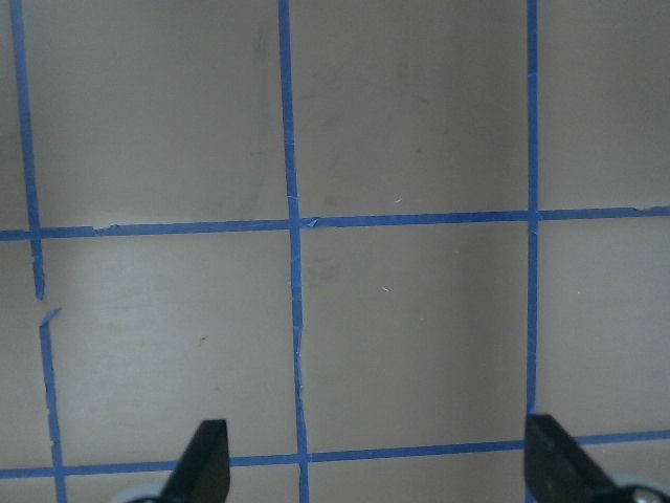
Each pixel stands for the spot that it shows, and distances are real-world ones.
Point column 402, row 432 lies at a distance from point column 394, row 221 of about 22 cm.
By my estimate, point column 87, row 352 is 47 cm from the camera.
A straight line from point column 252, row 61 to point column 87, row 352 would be 32 cm long.
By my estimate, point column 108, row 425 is 48 cm from the camera.
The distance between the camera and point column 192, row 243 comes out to 46 cm.
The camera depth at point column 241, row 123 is 45 cm.
